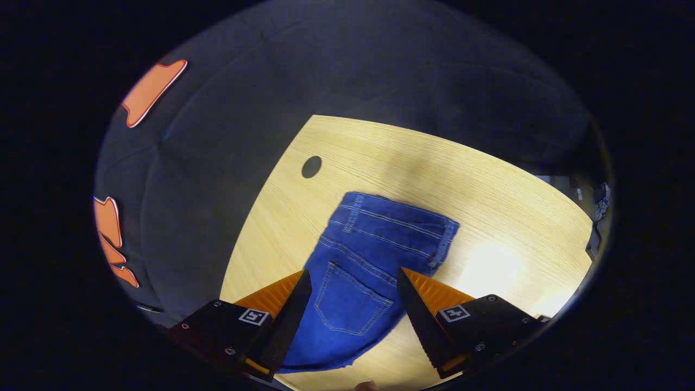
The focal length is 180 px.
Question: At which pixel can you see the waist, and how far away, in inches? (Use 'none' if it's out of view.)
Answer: 397,215, 8 inches

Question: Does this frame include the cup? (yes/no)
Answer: No

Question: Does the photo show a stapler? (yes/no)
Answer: No

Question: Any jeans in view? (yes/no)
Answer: Yes

